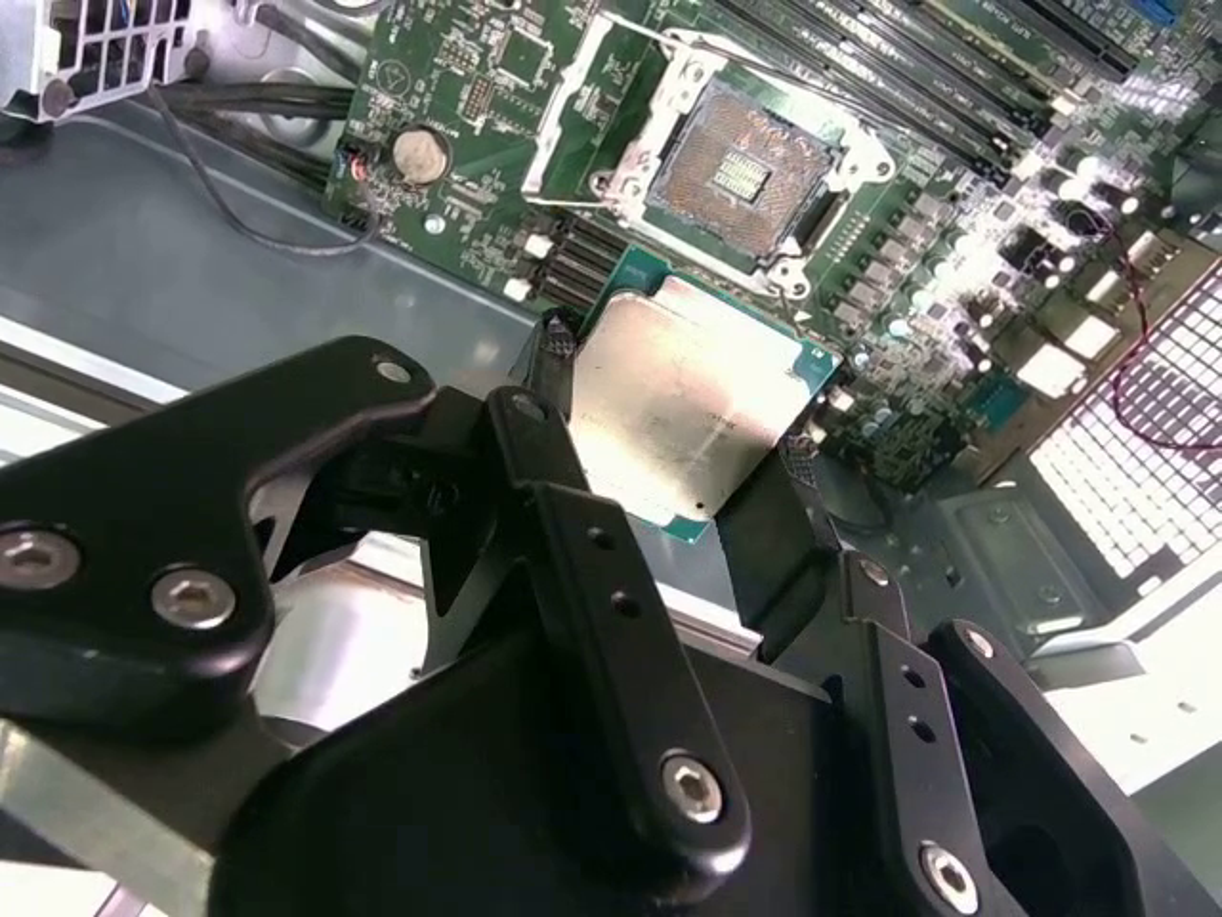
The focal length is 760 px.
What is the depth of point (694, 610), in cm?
21.7
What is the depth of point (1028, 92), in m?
0.272
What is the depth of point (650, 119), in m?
0.275
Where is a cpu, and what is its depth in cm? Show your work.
Pixel: (697, 383)
Endpoints: (576, 350), (767, 452)
Size in pixels = √((767 - 576)² + (452 - 350)²) = 217 px
Real size ≈ 4.4 cm
Depth = focal length · real size / size in pixels = 760 · 4.4 / 217 = 15.4 cm
